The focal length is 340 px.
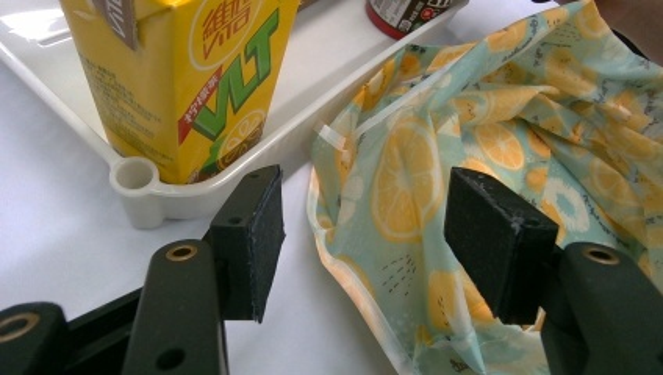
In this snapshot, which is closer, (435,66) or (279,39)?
(279,39)

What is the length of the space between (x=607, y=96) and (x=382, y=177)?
0.761 feet

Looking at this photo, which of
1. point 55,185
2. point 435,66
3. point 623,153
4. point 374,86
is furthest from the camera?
point 623,153

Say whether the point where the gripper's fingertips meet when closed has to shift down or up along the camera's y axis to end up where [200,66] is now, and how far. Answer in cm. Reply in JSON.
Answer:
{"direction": "up", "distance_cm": 4.4}

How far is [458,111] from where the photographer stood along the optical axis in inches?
8.48

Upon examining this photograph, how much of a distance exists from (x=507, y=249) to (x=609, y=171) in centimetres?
26.5

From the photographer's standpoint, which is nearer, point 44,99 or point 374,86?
point 44,99

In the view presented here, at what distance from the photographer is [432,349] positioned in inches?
5.02

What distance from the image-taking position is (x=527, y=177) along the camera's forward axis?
259mm

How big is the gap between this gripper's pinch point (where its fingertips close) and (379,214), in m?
0.037

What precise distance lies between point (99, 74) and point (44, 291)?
93 millimetres

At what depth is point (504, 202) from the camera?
3.15 inches

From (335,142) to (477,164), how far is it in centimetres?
12.5

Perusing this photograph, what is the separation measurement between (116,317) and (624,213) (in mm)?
330

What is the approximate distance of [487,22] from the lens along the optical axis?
14.22 inches

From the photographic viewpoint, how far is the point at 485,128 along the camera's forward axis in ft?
0.894

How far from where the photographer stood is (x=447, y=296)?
0.119 metres

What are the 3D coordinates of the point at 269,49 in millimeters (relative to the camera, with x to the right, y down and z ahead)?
(-25, -56, 136)

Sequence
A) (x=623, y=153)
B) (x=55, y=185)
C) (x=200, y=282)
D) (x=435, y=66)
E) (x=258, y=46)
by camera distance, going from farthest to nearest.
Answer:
(x=623, y=153) → (x=435, y=66) → (x=55, y=185) → (x=258, y=46) → (x=200, y=282)

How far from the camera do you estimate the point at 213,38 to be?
0.321 ft

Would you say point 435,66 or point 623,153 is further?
point 623,153

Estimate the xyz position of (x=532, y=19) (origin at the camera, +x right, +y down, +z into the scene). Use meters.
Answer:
(0.106, -0.089, 0.177)

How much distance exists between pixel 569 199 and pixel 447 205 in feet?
0.722

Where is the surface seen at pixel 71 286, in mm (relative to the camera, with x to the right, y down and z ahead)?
(-107, 41, 139)

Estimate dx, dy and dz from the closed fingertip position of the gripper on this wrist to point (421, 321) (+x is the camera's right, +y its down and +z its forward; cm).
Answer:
(2.6, 4.6, 2.1)

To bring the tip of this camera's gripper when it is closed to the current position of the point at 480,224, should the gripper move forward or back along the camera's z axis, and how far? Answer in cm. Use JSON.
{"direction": "back", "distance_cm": 3.0}

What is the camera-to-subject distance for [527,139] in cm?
28.3
